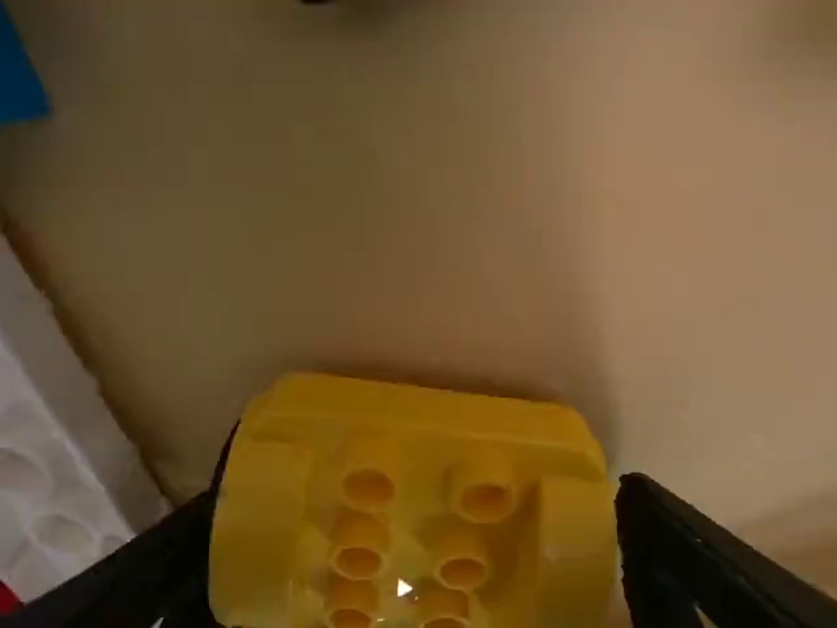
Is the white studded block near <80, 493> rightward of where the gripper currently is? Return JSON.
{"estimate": false}
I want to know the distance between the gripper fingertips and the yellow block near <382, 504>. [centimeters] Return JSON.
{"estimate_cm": 2.9}
